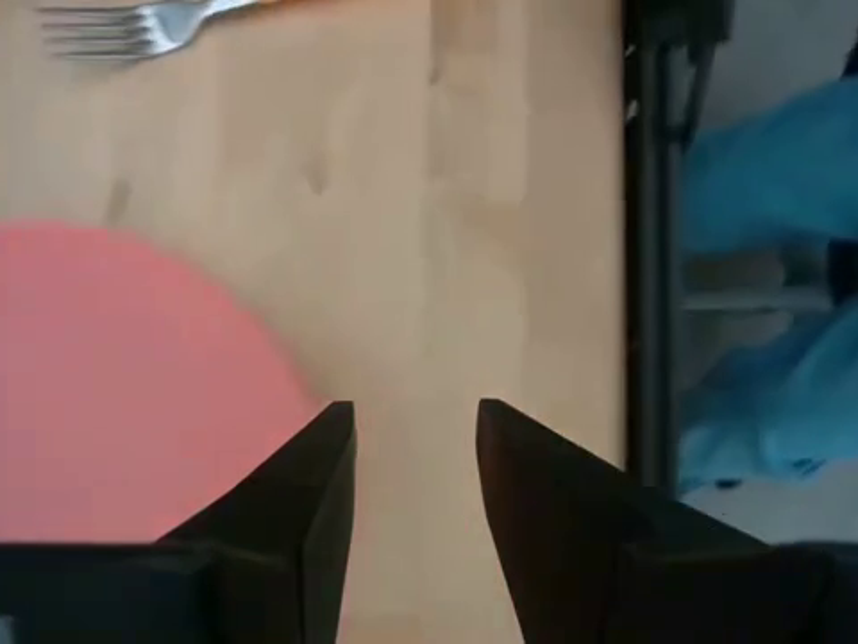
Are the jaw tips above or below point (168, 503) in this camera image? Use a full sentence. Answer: In the camera image, the jaw tips are above point (168, 503).
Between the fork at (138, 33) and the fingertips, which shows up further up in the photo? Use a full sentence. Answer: In the photo, the fork at (138, 33) appears further up.
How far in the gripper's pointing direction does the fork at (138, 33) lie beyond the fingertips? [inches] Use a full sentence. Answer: The forward offset of the fork at (138, 33) from the gripper's fingertips along the gripper's axis is 7.5 in.
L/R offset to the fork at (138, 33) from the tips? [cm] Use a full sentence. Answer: The left-right offset of the fork at (138, 33) with respect to the end effector is 10.8 cm left.
